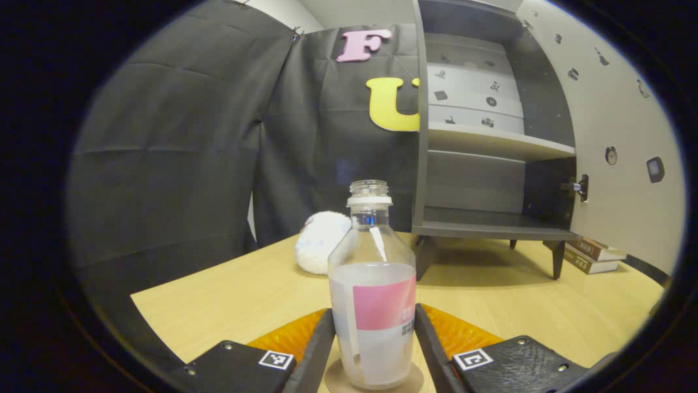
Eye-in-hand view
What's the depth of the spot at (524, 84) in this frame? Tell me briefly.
I'd estimate 0.419 m.
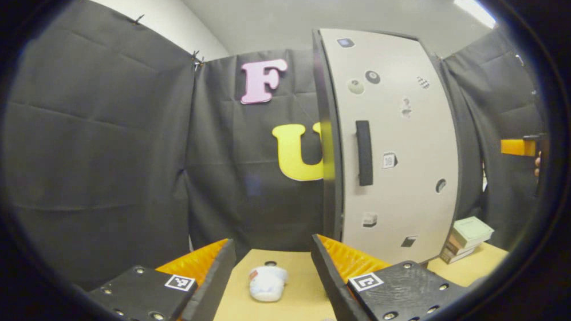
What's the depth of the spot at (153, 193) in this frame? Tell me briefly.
I'd estimate 0.729 m.
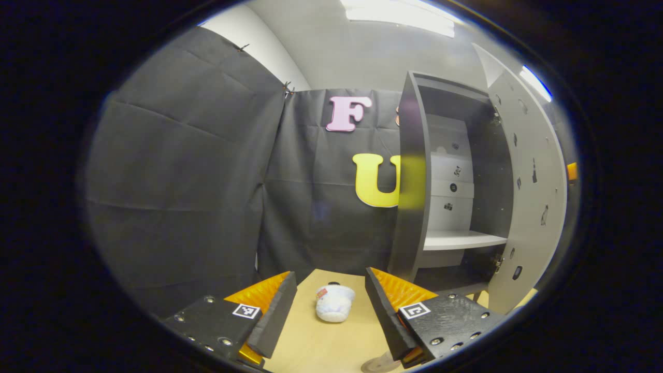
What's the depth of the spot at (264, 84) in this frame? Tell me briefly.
I'd estimate 0.915 m.
